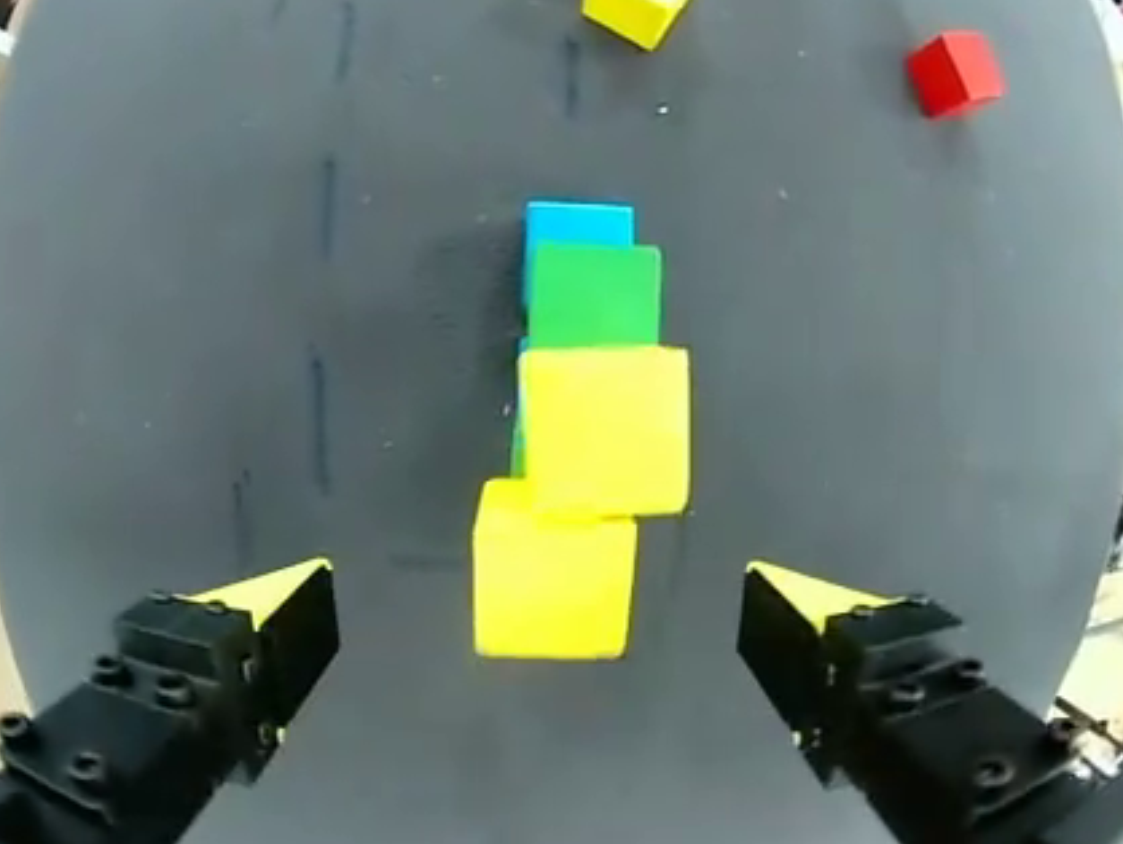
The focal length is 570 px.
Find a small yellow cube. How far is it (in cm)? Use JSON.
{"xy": [603, 407], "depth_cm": 10.0}
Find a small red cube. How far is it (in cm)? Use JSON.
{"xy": [955, 71], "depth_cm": 15.8}
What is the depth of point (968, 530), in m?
0.198
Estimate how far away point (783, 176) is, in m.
0.186
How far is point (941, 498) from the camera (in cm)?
19.6
